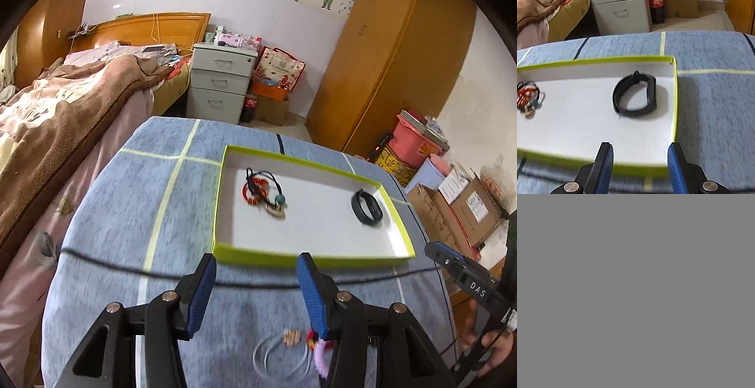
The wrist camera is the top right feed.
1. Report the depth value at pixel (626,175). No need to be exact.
Its depth is about 7 inches.
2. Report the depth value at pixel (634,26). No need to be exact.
Its depth is about 54 inches.
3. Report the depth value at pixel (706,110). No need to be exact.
Its depth is about 9 inches.
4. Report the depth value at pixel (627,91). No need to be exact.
Its depth is about 10 inches.
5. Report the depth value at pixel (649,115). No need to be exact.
Its depth is about 9 inches.
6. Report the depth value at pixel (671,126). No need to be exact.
Its depth is about 8 inches.
